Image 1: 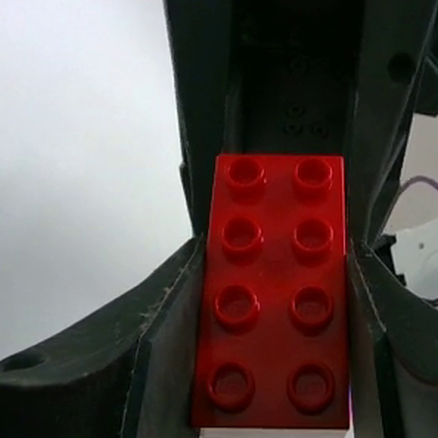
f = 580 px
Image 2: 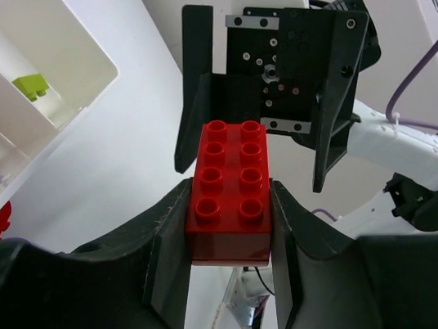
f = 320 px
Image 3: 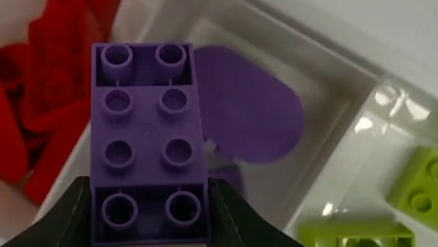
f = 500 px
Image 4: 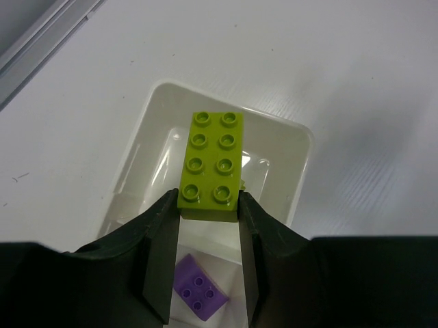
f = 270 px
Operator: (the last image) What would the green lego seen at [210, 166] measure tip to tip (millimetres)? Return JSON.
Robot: {"answer_mm": 63}
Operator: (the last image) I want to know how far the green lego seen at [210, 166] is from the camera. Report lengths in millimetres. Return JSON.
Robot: {"answer_mm": 142}
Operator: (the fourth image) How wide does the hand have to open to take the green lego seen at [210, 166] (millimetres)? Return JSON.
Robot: {"answer_mm": 30}
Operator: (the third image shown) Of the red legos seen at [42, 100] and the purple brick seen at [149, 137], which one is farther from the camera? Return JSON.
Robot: {"answer": "red legos"}
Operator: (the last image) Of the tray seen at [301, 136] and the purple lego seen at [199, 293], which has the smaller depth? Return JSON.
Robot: {"answer": "tray"}
